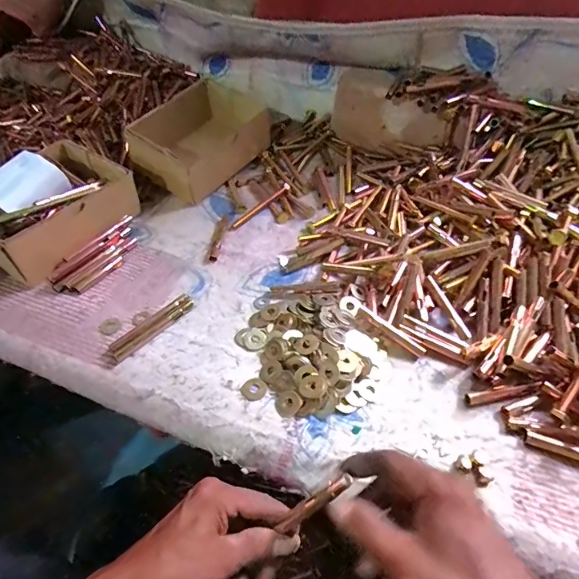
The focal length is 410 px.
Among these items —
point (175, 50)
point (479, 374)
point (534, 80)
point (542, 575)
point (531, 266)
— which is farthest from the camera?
point (175, 50)

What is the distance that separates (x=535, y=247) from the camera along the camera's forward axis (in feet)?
1.616

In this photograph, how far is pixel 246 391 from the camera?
41.3 cm

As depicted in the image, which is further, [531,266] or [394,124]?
[394,124]

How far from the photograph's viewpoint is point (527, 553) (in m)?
0.319

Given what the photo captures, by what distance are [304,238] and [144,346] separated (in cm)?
23.9

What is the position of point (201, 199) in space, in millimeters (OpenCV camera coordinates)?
(-132, -135, 613)

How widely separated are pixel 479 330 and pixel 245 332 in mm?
261

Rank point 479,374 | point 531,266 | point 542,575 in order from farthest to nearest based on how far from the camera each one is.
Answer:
point 531,266
point 479,374
point 542,575

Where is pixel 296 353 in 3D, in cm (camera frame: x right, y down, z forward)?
(0.7, 6.6, 42.2)

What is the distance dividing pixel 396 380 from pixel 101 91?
692mm

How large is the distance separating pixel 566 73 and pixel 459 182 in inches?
9.89

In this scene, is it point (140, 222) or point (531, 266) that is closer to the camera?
point (531, 266)

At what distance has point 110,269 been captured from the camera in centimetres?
51.1

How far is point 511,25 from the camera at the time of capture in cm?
57.3

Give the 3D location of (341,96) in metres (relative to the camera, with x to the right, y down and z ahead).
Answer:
(0.085, -0.317, 0.671)

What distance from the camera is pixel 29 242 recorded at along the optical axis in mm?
475

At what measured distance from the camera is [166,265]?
52.7 cm

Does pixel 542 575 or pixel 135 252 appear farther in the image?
pixel 135 252

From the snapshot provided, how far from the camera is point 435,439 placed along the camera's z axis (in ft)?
1.263

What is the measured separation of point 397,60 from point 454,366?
0.478 meters

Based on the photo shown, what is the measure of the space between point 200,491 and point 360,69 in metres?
0.625

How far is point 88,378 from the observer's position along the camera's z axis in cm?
43.3
